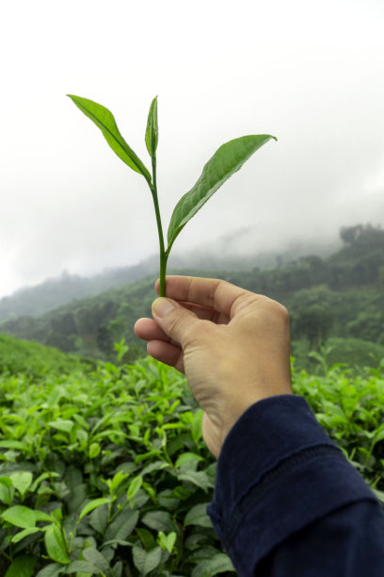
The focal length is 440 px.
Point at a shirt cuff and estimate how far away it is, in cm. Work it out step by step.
Location: (277, 478)
Opposite edges: (230, 555), (314, 418)
Span in the image = √((314 - 230)² + (555 - 418)²) = 161 px
Physical span ≈ 9.5 cm
Distance = focal length × physical span / span in the image = 440 × 9.5 / 161 = 26.0 cm
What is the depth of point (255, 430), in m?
0.277
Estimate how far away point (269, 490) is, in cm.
25.3
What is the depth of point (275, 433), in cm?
27.1
